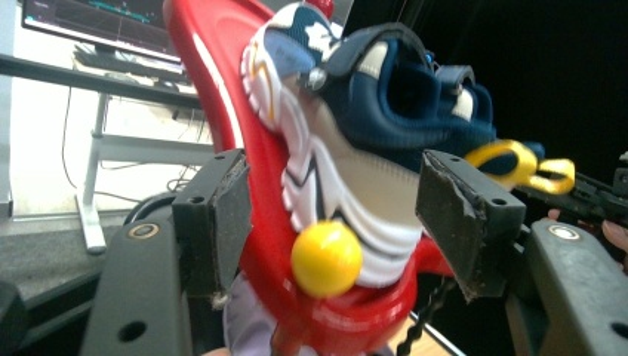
(1) Is it more than 40 cm from the camera to the surface at (565, 199)?
(A) Yes (B) No
Solution: (B) No
(2) How far away does the surface at (203, 278) sit from the point where this was shot?
(A) 4 cm (B) 2 cm (C) 8 cm
Solution: (C) 8 cm
(3) For my depth test, please say which of the surface at (513, 61) and the surface at (49, 157) is the farther object.
(A) the surface at (49, 157) (B) the surface at (513, 61)
Solution: (A) the surface at (49, 157)
(4) Depth reading at the surface at (128, 175)?
(A) 126 cm (B) 311 cm (C) 488 cm (D) 198 cm
Solution: (D) 198 cm
(5) How far is the surface at (49, 157) away from the surface at (128, 175)?
(A) 41 cm (B) 84 cm (C) 172 cm (D) 20 cm
Solution: (A) 41 cm
(6) So how far is the surface at (203, 278) from the surface at (51, 34)?
(A) 155 cm (B) 42 cm (C) 65 cm (D) 100 cm
Solution: (A) 155 cm
